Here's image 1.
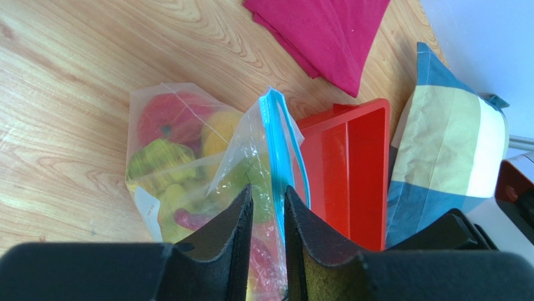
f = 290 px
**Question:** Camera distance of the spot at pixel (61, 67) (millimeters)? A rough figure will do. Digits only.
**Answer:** 274

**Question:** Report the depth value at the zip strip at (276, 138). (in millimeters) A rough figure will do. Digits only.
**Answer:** 151

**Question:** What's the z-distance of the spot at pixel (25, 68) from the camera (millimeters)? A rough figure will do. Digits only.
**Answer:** 259

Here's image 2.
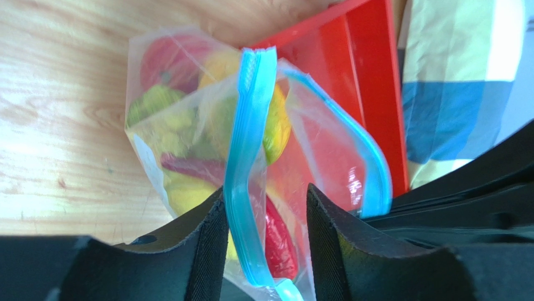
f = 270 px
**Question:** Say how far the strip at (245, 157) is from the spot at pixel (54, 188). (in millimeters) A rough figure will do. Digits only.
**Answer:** 264

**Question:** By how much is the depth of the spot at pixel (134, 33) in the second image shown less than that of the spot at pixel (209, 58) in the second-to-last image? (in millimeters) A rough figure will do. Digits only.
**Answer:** 72

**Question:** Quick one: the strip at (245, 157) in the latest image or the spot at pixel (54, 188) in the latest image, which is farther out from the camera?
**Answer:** spot at pixel (54, 188) in the latest image

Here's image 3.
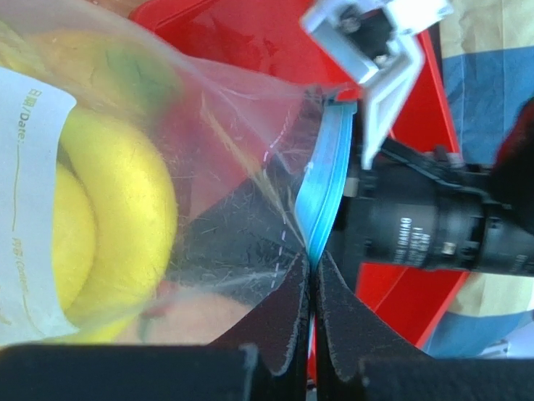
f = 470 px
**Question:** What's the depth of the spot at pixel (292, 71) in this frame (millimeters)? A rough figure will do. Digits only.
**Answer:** 463

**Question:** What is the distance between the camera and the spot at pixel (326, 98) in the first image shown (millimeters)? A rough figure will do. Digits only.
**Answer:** 489

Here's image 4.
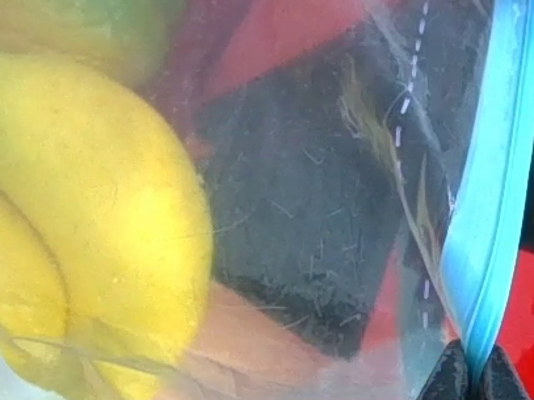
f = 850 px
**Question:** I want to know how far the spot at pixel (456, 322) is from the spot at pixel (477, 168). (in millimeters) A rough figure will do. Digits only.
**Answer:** 28

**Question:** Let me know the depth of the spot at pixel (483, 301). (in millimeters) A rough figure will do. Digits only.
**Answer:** 134

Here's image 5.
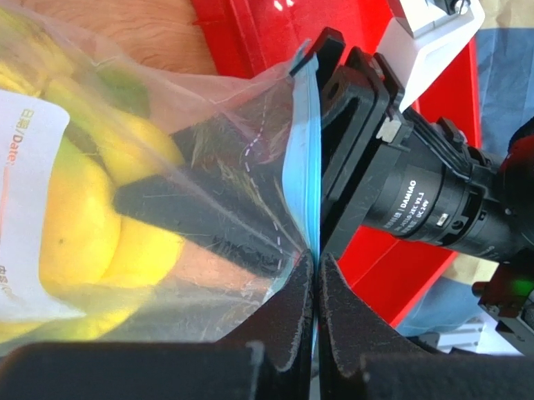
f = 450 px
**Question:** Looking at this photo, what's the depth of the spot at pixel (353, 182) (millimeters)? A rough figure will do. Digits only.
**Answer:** 184

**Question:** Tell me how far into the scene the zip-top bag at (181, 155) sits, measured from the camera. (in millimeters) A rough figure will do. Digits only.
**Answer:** 202

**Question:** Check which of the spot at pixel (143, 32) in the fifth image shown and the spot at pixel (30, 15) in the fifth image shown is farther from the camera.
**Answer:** spot at pixel (143, 32) in the fifth image shown

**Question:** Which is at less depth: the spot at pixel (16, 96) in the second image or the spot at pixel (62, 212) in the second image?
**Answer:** spot at pixel (16, 96) in the second image

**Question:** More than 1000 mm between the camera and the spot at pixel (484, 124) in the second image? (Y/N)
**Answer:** N

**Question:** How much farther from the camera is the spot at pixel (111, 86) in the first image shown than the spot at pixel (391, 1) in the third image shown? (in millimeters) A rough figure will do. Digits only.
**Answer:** 131

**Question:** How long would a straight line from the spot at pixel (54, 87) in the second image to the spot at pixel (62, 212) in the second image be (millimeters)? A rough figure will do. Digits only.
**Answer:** 129

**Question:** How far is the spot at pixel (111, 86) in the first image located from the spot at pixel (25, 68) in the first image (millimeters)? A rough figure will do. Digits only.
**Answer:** 68

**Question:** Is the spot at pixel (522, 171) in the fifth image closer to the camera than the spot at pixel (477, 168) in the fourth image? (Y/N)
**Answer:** N

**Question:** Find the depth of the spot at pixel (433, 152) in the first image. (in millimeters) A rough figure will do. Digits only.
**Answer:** 562

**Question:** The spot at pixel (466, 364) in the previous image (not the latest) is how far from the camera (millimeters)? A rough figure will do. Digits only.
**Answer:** 127

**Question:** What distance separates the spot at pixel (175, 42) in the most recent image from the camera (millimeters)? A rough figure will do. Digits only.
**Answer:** 347

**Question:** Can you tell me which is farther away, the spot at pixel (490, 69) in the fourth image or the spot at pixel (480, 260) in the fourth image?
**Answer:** spot at pixel (490, 69) in the fourth image

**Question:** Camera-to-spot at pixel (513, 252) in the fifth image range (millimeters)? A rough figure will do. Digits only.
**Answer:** 219

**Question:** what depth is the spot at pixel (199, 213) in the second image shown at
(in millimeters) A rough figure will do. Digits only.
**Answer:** 100

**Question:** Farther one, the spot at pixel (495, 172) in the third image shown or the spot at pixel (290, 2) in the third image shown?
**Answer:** spot at pixel (290, 2) in the third image shown

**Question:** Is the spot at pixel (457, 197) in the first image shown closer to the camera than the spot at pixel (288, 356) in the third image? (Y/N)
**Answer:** N

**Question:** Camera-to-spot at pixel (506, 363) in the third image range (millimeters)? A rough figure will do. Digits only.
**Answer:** 31

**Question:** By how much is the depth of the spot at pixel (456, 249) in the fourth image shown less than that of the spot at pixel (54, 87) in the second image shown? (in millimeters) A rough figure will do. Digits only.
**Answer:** 117

